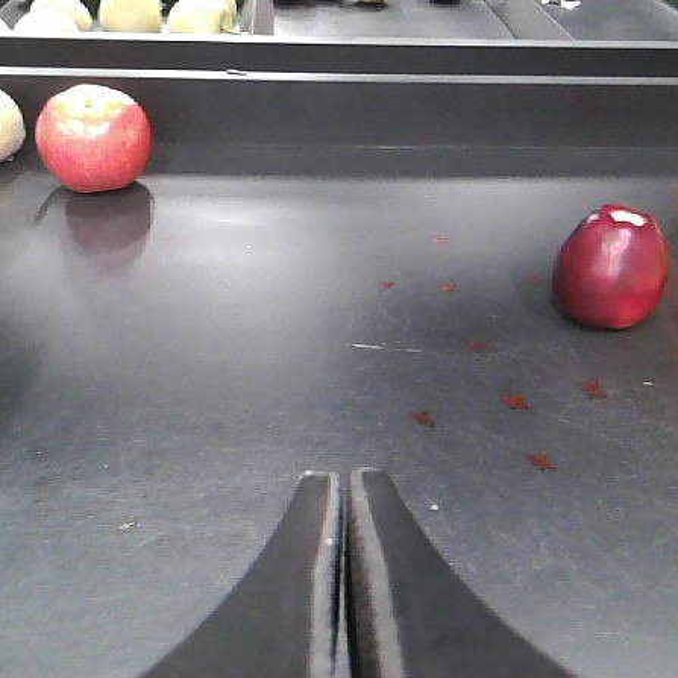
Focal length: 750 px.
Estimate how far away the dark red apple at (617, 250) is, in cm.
52.7
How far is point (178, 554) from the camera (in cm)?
38.3
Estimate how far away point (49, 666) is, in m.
0.33
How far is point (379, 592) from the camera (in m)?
0.08
